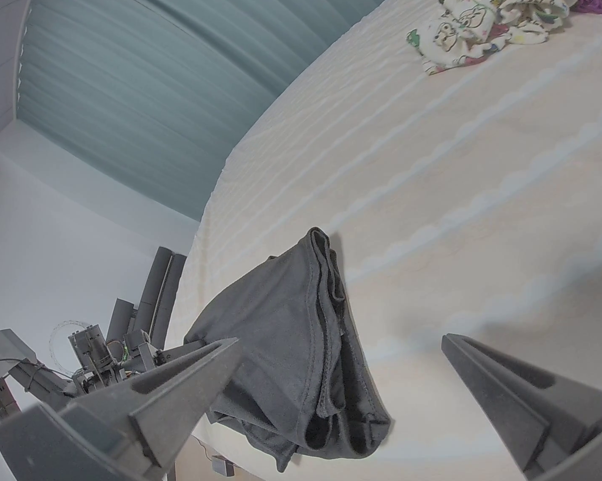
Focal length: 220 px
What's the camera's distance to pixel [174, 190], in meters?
2.106
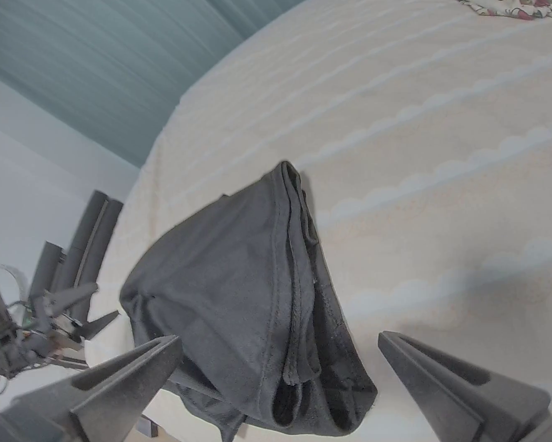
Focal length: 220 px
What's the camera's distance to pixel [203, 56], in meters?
1.263
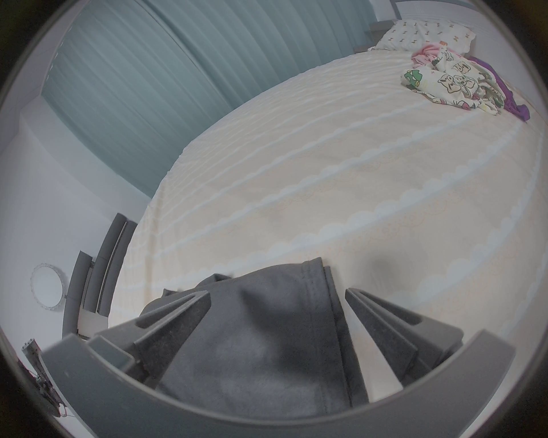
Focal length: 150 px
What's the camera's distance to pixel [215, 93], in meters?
0.999
